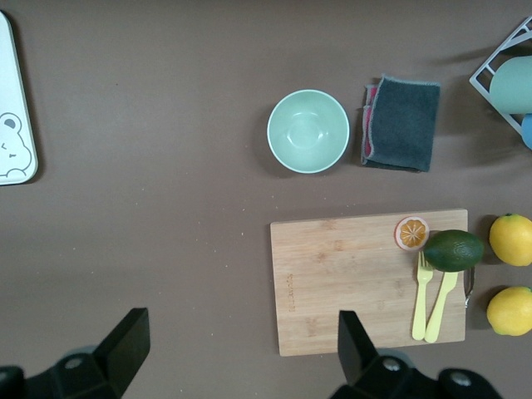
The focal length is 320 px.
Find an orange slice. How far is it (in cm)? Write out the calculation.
Location: (412, 229)
Edges: (412, 216), (412, 250)
Span in the image = 250 - 216 = 34 px
Actual span: about 5.8 cm
Depth = focal length * actual span / span in the image = 320 * 5.8 / 34 = 54.6 cm
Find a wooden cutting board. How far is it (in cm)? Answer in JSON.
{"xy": [335, 265], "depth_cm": 54.1}
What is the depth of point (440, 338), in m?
0.56
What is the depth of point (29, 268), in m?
0.55
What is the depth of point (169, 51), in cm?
50.0
